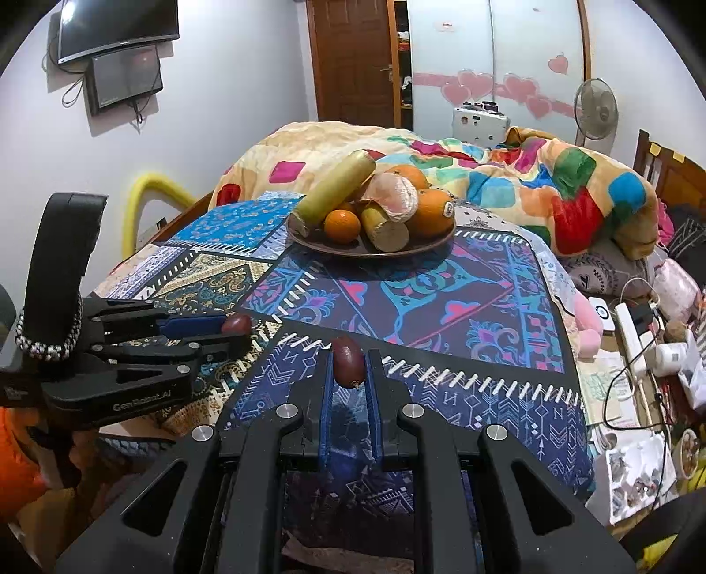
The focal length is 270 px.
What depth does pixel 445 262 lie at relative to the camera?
0.255 meters

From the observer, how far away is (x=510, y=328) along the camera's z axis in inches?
7.24

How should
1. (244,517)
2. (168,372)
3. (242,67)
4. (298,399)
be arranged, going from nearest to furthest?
(244,517) < (298,399) < (168,372) < (242,67)

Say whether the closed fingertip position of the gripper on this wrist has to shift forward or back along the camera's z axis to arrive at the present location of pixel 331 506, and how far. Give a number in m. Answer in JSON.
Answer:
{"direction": "back", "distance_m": 0.018}

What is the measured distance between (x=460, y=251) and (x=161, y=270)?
360 mm

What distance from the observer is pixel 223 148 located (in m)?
1.466

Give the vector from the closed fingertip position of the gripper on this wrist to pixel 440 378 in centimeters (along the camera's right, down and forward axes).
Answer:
(5.9, 1.7, 3.1)

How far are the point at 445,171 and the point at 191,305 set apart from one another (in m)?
0.600

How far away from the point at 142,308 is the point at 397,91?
211.7cm

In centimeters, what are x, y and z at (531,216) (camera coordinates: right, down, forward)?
(38.3, -15.7, 45.0)

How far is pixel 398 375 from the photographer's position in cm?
16.4

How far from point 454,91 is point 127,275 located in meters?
2.124

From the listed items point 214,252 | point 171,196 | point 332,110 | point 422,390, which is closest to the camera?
point 422,390

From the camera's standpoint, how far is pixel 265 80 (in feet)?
5.303

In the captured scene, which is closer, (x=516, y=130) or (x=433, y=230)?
(x=433, y=230)

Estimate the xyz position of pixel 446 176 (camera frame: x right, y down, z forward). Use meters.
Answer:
(0.232, -0.265, 0.553)

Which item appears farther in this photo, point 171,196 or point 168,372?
point 171,196

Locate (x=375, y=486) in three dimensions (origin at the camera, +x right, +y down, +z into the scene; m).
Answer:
(0.016, 0.102, 0.117)

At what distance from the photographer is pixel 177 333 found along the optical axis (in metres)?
0.167

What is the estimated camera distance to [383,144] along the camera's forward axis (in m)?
0.760

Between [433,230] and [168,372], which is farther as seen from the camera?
[433,230]

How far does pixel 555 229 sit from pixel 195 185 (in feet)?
5.435

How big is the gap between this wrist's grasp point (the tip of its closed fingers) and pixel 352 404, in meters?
0.036

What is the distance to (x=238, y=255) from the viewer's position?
11.77 inches

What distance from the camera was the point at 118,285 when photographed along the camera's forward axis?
0.930 ft

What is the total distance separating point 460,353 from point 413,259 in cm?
11.7

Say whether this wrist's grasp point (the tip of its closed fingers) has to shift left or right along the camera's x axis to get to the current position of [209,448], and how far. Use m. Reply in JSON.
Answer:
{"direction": "left", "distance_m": 0.037}
